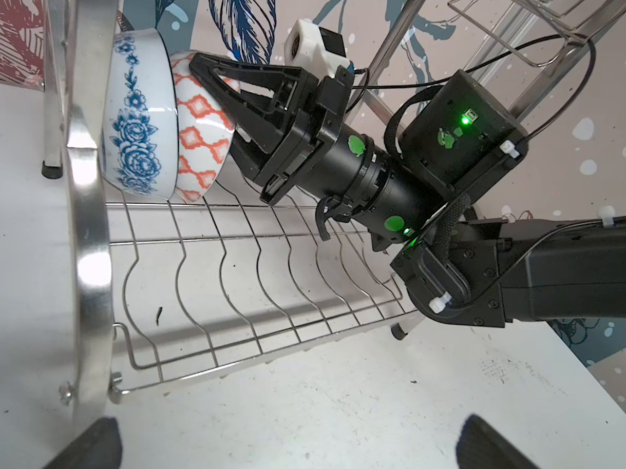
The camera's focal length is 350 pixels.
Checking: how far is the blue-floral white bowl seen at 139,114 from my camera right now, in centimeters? Estimated at 20.6 centimeters.
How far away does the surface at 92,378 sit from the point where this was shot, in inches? Around 5.1 inches.
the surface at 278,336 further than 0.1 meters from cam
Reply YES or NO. YES
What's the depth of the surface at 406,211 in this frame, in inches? 10.7 inches, roughly.
